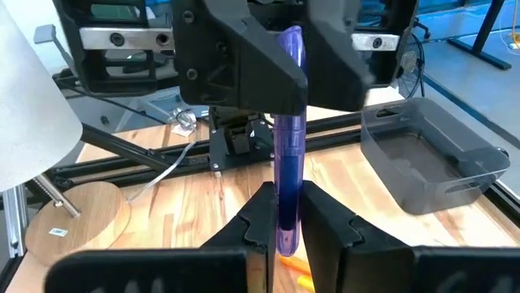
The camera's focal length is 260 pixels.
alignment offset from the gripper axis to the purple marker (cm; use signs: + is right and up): [-0.2, 3.1]
